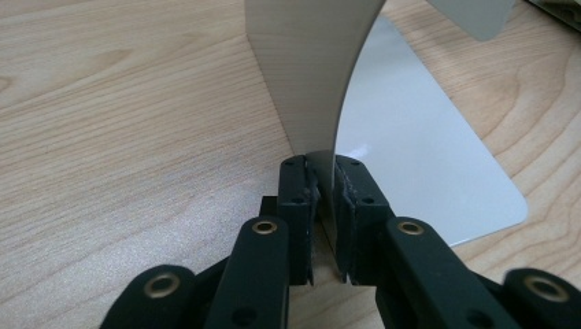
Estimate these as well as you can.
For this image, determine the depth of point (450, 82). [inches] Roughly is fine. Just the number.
6

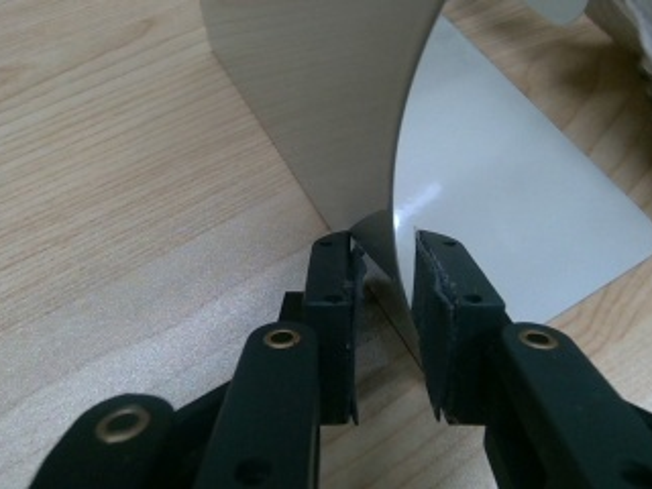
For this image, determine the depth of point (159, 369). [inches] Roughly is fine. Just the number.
4

